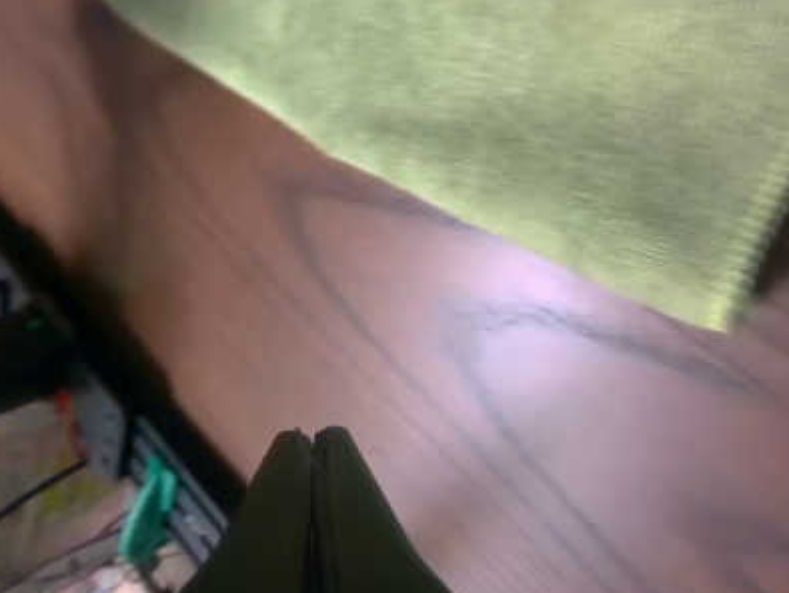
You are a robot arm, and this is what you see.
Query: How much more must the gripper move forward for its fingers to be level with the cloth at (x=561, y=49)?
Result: approximately 12.3 centimetres
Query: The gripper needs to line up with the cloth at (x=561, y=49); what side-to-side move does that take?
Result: right 7.4 centimetres
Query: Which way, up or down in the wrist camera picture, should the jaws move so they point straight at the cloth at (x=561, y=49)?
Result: up
